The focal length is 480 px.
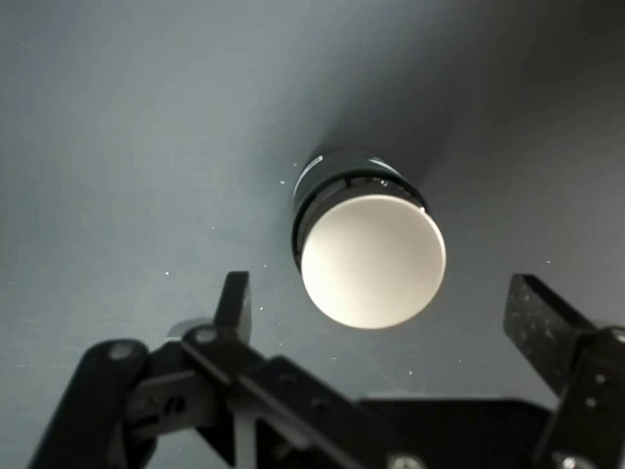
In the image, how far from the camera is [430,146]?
0.286 metres

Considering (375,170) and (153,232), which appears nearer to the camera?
(375,170)

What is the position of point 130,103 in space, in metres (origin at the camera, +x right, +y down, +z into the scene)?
(-0.106, -0.076, 0.274)

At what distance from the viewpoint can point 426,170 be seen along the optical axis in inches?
11.42

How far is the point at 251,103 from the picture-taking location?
0.276 meters

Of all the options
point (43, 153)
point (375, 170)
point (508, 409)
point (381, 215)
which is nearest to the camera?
point (508, 409)

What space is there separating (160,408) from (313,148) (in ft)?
0.659

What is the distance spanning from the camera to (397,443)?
74 millimetres

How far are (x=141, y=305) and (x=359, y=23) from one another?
0.219 metres

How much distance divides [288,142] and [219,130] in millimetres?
41

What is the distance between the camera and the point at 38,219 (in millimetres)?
293

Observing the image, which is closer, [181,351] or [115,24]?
[181,351]

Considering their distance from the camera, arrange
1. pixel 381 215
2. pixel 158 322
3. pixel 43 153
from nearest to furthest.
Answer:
pixel 381 215 < pixel 43 153 < pixel 158 322

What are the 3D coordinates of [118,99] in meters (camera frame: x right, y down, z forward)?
(-0.113, -0.079, 0.274)

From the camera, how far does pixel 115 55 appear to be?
26.6 cm

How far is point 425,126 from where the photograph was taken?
0.926 ft

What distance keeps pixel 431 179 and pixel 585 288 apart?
0.415ft

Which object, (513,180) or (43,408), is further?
(43,408)

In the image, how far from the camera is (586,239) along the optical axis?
0.305 m

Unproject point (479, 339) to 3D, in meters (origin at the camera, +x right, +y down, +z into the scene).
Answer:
(0.111, 0.070, 0.324)

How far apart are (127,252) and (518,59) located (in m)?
0.259

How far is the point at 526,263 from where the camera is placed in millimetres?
309
